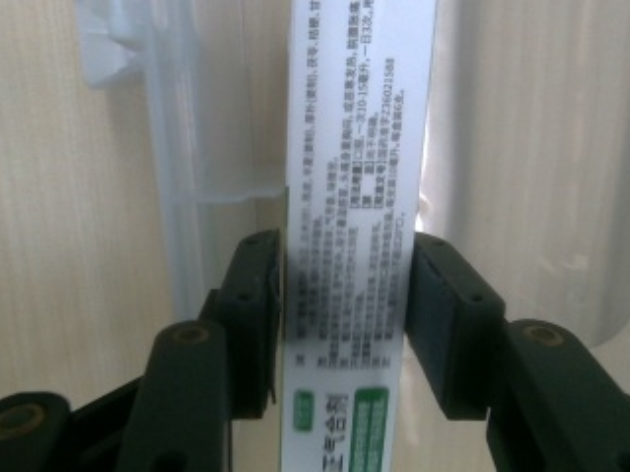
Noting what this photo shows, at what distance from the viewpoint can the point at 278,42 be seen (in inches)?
6.72

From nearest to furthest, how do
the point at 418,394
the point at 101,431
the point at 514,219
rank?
the point at 101,431 < the point at 514,219 < the point at 418,394

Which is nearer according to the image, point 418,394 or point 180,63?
point 180,63

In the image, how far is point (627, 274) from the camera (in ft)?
0.673

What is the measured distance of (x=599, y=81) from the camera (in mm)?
182

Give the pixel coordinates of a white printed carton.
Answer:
(357, 177)

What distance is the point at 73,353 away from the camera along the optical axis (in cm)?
20.0

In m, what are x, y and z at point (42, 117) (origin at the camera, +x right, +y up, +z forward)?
(-0.114, 0.050, 0.173)

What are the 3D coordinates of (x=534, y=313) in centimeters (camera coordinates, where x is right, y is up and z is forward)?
(10.5, -3.7, 20.7)

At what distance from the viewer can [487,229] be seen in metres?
0.195

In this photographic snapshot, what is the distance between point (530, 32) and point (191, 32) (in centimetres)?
13.7

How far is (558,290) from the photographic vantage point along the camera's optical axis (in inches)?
8.06

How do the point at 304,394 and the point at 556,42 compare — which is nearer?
the point at 304,394

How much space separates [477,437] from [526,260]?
0.320 feet

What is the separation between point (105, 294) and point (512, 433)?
181 millimetres

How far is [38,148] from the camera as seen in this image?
17.6 cm

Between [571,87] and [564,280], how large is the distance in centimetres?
8.6

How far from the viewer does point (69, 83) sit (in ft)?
0.561
